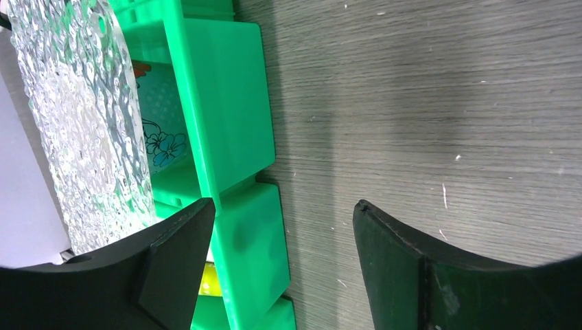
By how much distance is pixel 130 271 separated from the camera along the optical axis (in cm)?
7.1

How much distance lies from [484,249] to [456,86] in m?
0.097

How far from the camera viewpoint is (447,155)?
168mm

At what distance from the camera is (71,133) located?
17.5cm

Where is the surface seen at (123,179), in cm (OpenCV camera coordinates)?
(-8.8, 0.5, 15.8)

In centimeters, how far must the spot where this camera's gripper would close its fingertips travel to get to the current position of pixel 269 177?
10.1

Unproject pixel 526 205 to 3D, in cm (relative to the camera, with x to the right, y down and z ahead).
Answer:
(12.6, 1.9, 15.5)

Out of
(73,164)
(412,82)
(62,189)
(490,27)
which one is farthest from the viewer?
(62,189)

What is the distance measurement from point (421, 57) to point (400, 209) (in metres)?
0.094

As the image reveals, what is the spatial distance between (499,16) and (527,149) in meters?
0.065

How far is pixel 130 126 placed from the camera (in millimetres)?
138

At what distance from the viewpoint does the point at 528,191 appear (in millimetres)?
152

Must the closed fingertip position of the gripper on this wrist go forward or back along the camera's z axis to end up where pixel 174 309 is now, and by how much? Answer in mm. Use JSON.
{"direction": "back", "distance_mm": 50}

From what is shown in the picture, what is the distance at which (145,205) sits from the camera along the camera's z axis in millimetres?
154

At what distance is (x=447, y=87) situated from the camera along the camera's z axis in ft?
0.516

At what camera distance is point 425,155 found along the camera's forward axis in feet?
0.573

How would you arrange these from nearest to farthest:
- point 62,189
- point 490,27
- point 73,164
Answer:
point 490,27 → point 73,164 → point 62,189

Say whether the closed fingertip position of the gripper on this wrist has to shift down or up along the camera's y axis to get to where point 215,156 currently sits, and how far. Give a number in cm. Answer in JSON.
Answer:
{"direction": "up", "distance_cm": 2.5}

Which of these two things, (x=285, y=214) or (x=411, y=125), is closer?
(x=411, y=125)

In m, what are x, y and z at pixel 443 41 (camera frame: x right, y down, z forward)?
(0.080, -0.065, 0.152)

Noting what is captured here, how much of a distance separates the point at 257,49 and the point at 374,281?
16.4cm

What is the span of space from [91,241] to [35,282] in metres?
0.202

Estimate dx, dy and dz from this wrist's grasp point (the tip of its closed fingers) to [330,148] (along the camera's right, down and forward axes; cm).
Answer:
(3.3, -3.2, 5.9)

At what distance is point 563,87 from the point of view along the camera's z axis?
132 mm

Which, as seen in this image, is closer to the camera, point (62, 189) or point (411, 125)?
point (411, 125)

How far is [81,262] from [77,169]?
0.483 ft

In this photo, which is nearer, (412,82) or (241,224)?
(412,82)
